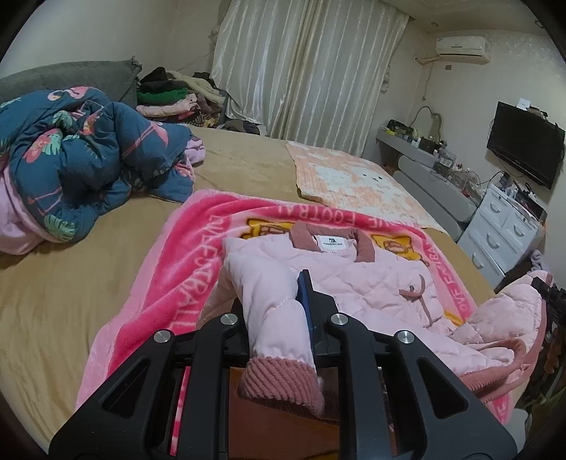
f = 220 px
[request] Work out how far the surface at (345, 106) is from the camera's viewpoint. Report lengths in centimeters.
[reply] 239.5 centimeters
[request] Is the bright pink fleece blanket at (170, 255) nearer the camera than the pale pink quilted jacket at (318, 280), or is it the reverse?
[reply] the pale pink quilted jacket
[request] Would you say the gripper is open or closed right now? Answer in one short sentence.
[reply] The gripper looks closed on the pale pink fabric.
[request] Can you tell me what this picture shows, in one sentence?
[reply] A black gripper holds part of a pale pink garment spread out on a bright pink cloth, in a room with bedding, a pile of folded clothes, curtains and a wall-mounted screen.
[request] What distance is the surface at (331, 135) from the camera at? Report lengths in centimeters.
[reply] 262.1 centimeters
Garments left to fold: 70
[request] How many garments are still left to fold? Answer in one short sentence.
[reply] There are 70 garments left to fold.
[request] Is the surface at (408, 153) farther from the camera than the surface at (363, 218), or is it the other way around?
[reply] the surface at (408, 153)
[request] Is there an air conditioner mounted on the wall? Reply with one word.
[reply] Yes
